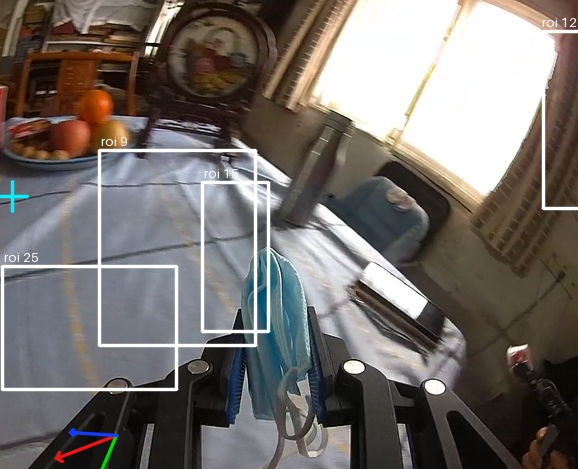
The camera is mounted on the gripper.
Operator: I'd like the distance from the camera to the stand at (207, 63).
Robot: 465 mm
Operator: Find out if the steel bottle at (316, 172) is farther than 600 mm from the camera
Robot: no
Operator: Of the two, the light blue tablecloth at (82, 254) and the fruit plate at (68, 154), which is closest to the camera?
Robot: the light blue tablecloth
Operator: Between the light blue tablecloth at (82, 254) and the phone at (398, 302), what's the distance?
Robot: 426 mm
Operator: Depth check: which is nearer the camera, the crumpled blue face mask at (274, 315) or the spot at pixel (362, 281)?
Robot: the crumpled blue face mask at (274, 315)
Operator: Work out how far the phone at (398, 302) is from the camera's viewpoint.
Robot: 373 mm
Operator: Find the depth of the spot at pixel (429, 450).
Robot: 44 mm
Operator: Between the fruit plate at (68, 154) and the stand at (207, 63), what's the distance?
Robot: 332 mm
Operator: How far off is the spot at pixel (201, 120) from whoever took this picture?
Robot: 543 mm
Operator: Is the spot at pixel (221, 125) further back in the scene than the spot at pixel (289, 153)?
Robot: no
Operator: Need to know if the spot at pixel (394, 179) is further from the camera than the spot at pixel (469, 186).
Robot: yes
